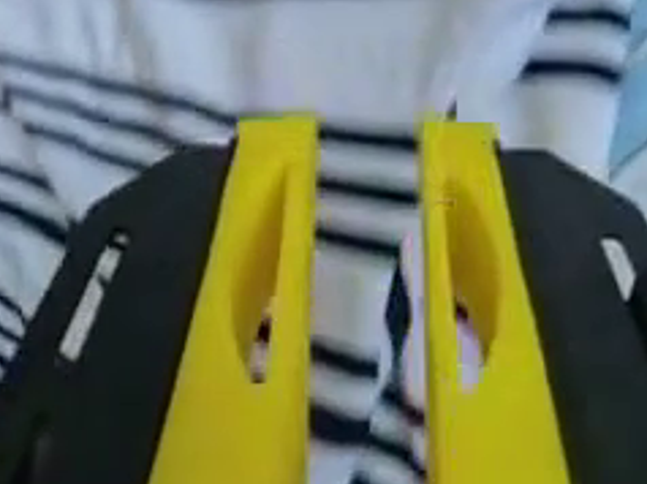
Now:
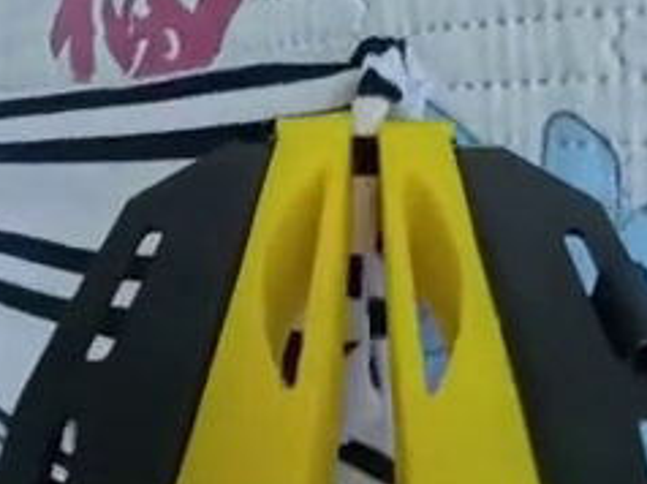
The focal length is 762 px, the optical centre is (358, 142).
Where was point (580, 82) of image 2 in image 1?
out of view
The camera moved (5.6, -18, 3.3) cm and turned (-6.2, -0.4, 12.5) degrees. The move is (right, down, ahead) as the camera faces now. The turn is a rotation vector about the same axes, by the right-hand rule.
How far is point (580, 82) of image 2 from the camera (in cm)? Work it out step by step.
Match in image 1: out of view, so can't triangulate
Estimated depth ≈ 15.7 cm
